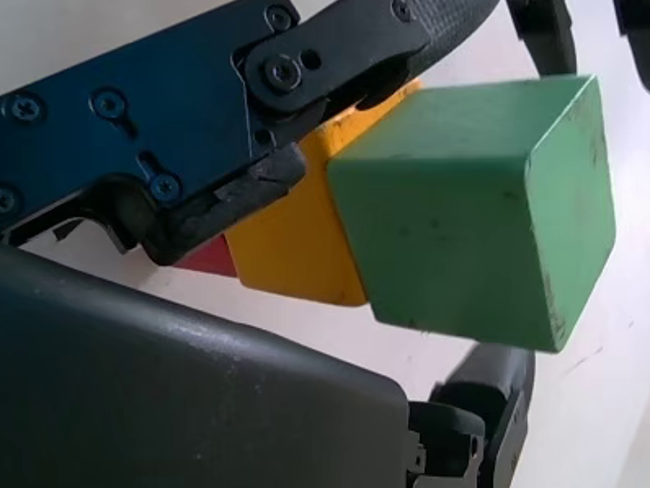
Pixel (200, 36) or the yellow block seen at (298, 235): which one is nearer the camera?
pixel (200, 36)
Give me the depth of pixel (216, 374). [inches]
2.7 in
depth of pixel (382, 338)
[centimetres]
34.3 cm
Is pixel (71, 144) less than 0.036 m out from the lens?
no
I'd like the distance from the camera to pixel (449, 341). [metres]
0.393 m
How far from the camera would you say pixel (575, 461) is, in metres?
0.560 m
